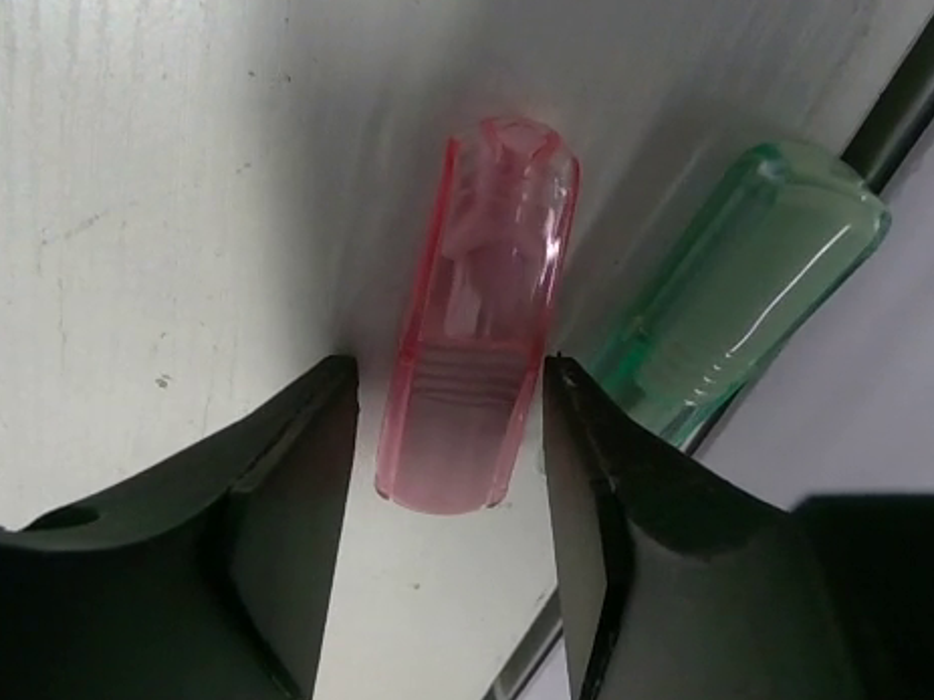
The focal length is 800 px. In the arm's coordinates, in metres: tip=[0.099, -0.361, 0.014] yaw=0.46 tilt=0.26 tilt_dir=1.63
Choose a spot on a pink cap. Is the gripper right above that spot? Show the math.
Pink cap: pixel (479, 317)
Going straight down, the gripper lands at: (446, 372)
Gap right in the picture ≈ 0.006 m
Gap up in the picture ≈ 0.021 m
Picture right, in the arm's axes = (cos(yaw), sin(yaw)) = (cos(0.46), sin(0.46)) = (0.896, 0.444)
Picture up, in the arm's axes = (-sin(yaw), cos(yaw)) = (-0.444, 0.896)
Move = gap right × picture right + gap up × picture up = 0.006 × (0.896, 0.444) + 0.021 × (-0.444, 0.896) = (-0.004, 0.021) m
Target = tip + move = (0.099, -0.361) + (-0.004, 0.021) = (0.095, -0.340) m
Length of the move = √((-0.004)² + 0.021²) = 0.021 m
Lined up (within 0.02 m)? 0.021 ≥ 0.02, so no
